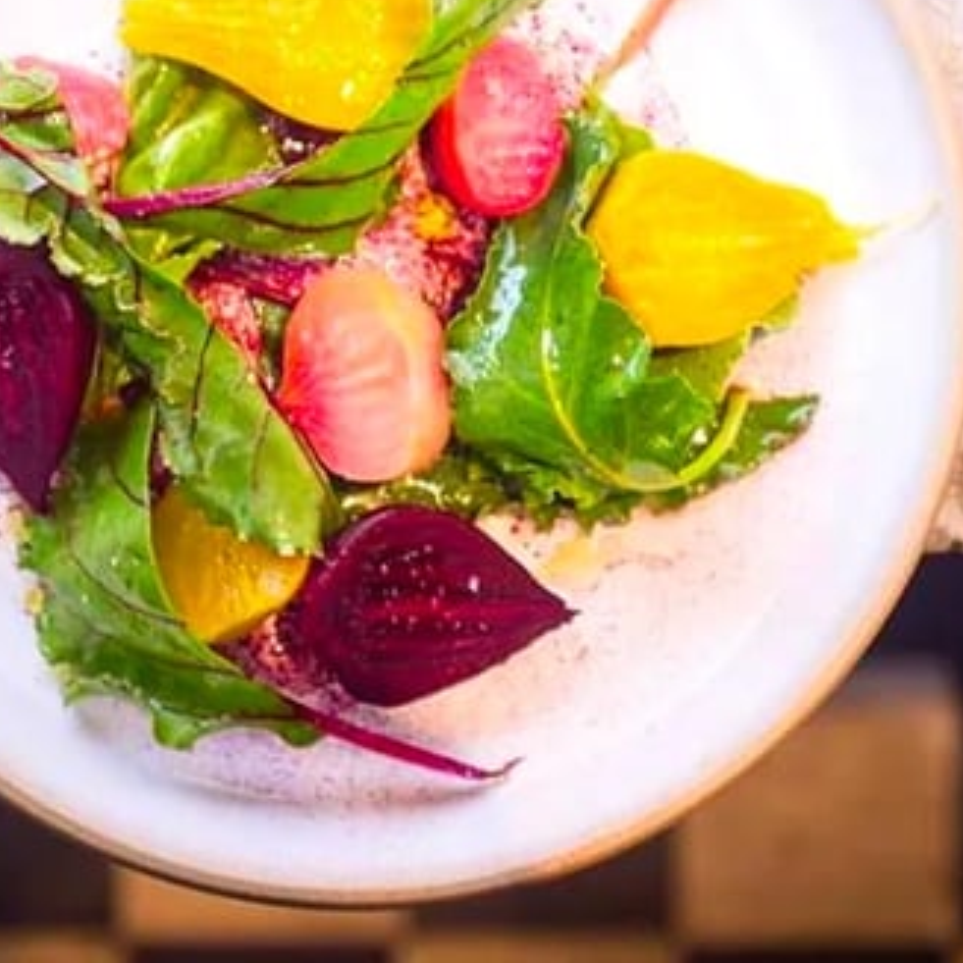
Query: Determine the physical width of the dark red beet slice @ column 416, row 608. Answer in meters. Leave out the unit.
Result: 0.03
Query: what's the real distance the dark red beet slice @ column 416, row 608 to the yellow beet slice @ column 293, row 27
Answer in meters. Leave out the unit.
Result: 0.11
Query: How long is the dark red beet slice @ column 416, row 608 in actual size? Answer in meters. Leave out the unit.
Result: 0.05
